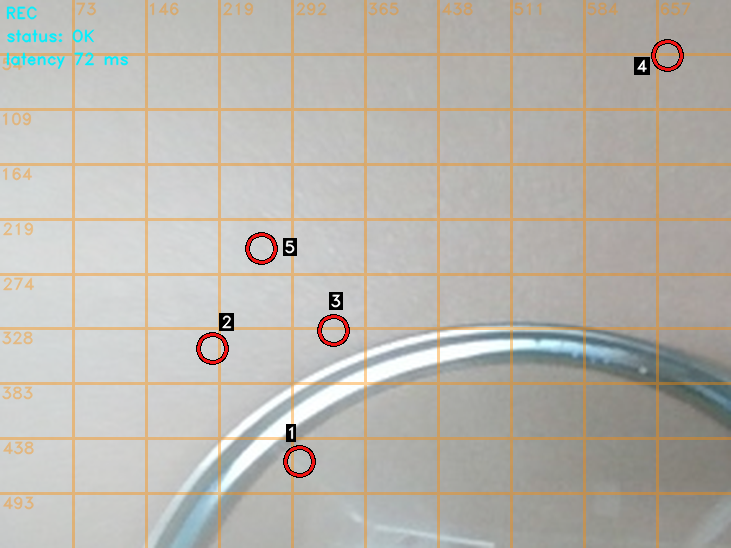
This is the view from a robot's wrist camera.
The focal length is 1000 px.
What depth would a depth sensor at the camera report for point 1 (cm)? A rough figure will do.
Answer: 21
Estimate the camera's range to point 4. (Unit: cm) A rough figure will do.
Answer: 20
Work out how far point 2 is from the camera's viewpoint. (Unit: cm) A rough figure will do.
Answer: 22
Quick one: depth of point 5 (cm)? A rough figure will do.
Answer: 21
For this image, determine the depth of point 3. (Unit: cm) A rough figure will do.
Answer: 21
